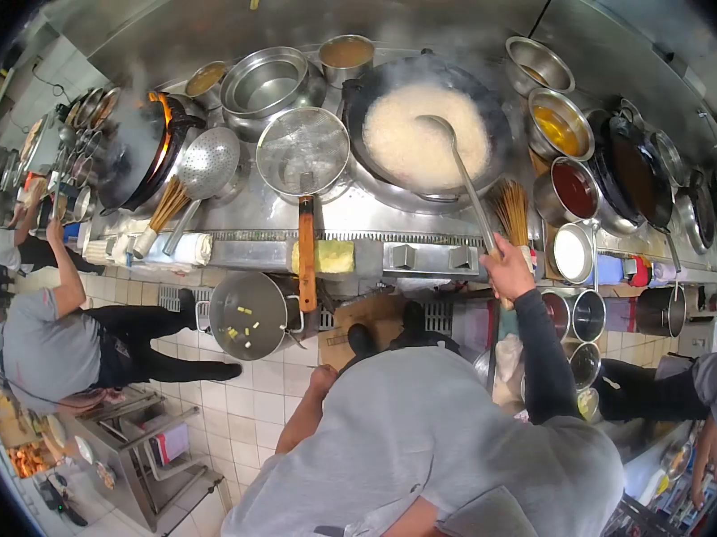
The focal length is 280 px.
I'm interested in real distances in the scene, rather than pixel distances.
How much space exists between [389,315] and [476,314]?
44.8 centimetres

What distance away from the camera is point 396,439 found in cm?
26.0

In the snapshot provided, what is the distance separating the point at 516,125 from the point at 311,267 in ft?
2.786

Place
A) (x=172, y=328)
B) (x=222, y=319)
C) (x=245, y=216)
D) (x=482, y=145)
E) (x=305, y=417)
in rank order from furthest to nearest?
(x=172, y=328) → (x=222, y=319) → (x=245, y=216) → (x=482, y=145) → (x=305, y=417)

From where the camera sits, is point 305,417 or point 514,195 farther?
point 514,195

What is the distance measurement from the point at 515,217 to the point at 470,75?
46.4cm

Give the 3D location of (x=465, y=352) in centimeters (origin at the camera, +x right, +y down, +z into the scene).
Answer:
(50.1, 39.5, 118.4)

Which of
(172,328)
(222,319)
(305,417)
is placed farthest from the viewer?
(172,328)

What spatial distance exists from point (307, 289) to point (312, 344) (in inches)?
35.88

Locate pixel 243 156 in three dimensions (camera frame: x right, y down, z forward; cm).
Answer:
(-40.6, -39.2, 85.6)

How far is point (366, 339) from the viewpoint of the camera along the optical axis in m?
1.411

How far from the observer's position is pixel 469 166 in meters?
0.630

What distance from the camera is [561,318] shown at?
0.609 meters

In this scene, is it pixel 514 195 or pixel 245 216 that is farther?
pixel 245 216

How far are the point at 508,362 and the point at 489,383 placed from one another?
0.312 ft

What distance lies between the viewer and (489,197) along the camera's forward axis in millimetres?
758

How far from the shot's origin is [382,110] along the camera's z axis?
66.9 centimetres

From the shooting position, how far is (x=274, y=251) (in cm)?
74.3

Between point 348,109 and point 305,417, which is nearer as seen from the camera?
point 305,417

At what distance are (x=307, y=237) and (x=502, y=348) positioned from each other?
59.2cm

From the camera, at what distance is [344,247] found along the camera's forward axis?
2.263 ft

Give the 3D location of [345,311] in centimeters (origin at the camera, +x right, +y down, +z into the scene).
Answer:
(-7.0, 22.9, 146.4)

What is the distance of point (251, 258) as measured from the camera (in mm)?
743
